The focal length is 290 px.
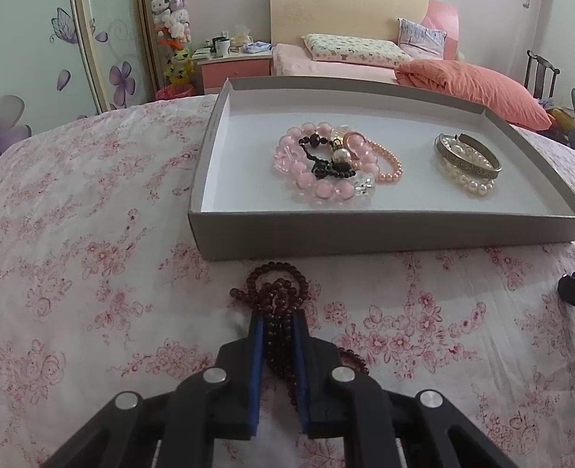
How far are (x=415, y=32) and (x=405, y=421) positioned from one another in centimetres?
232.0

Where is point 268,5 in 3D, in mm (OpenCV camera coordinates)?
(-118, -1606, 1537)

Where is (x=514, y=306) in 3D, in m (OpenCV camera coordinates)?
(0.142, 0.042, 0.133)

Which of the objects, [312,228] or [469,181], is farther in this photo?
[469,181]

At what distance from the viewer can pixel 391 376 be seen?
11.1 cm

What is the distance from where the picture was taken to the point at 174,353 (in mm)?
115

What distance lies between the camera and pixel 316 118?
26.6 cm

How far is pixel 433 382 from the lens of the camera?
10.7cm

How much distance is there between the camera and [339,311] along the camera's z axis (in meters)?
0.13

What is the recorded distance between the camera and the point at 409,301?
5.39 inches

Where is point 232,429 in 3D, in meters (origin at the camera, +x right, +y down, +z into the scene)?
(-0.013, 0.048, 0.058)

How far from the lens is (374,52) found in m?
1.45

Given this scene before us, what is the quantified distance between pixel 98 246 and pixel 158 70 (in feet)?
6.93

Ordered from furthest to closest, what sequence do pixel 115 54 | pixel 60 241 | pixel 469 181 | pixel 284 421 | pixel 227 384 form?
pixel 115 54
pixel 469 181
pixel 60 241
pixel 284 421
pixel 227 384

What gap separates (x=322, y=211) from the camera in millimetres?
128

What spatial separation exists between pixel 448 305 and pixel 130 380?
6.46 inches

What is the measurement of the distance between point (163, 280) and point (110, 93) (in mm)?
1584

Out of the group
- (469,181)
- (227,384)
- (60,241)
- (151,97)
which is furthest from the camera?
(151,97)

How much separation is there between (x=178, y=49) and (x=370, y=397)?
83.04 inches

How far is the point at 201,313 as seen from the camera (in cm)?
13.0

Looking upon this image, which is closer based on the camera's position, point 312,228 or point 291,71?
point 312,228

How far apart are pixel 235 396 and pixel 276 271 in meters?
0.08

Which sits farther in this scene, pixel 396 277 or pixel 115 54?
pixel 115 54
